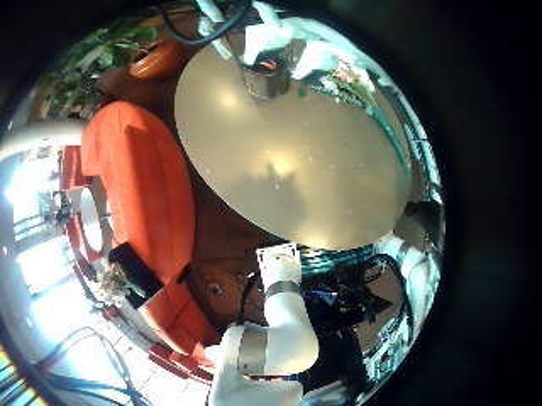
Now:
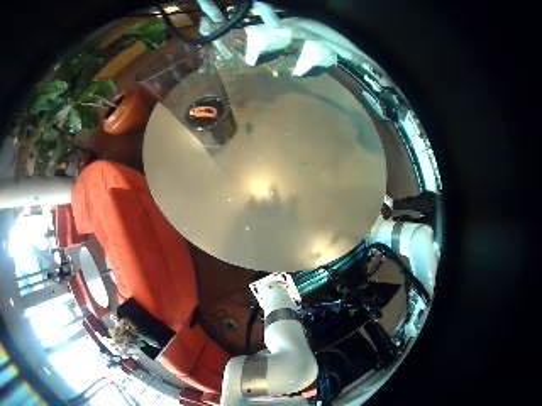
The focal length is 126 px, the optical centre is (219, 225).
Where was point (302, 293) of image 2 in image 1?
[303, 274]
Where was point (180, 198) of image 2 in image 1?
[209, 139]
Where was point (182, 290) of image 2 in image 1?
[178, 244]
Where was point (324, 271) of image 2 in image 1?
[328, 259]
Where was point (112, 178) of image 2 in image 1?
[129, 120]
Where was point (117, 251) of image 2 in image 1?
[121, 194]
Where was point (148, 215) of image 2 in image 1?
[160, 161]
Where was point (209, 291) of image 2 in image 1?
[203, 252]
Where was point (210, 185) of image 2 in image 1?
[248, 133]
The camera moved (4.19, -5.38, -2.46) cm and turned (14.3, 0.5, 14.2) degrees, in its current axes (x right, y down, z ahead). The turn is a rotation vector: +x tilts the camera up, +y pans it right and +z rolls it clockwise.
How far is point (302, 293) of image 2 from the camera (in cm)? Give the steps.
Match in image 1: (303, 274)
Lens distortion: too large to triangulate
Depth ≈ 36.7 cm
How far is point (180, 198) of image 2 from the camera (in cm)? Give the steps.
Match in image 1: (209, 139)
Lens distortion: too large to triangulate
Depth ≈ 36.2 cm
